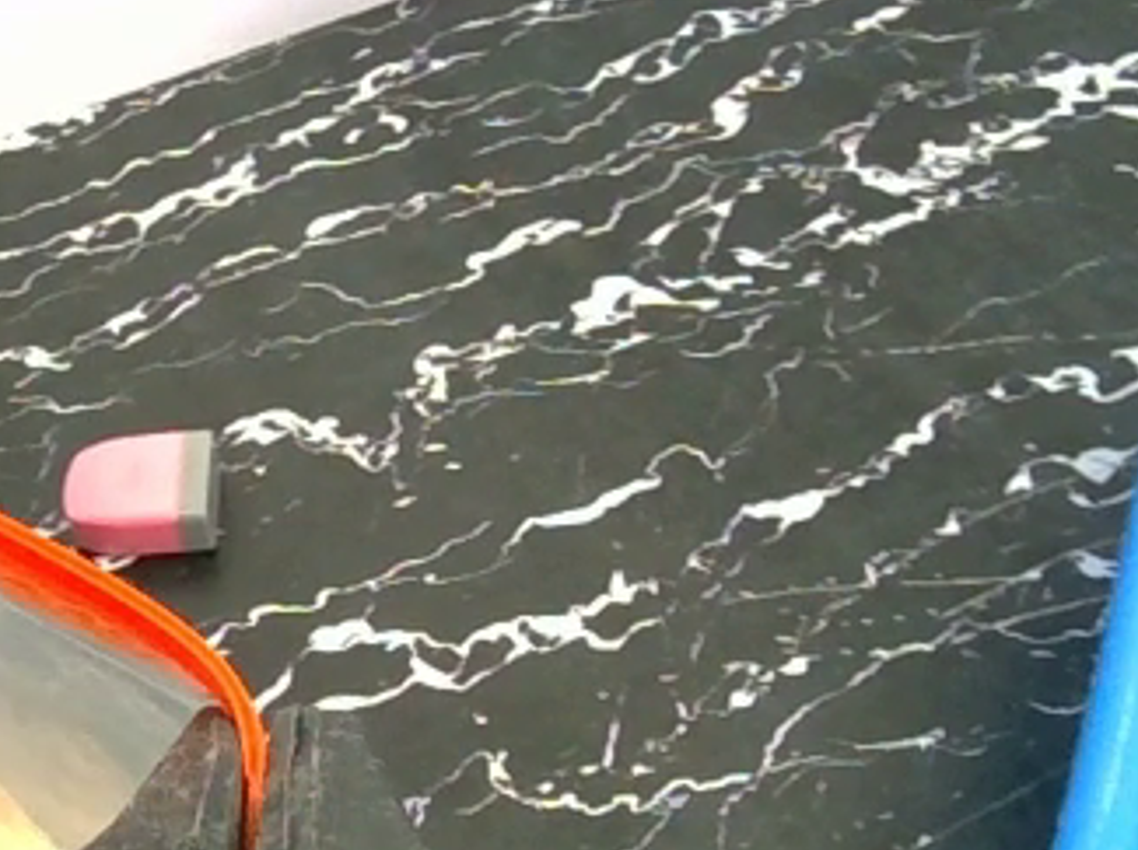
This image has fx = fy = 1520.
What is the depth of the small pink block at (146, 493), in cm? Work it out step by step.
Actual span ≈ 5.4 cm
Endpoints: (64, 493), (215, 493)
Apparent span = 215 − 64 = 151 px
Distance from the camera = focal length × actual span ÷ apparent span = 1520 × 5.4 ÷ 151 = 54.4 cm
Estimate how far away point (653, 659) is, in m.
0.487
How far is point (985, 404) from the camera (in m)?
0.547
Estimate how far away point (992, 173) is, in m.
0.632
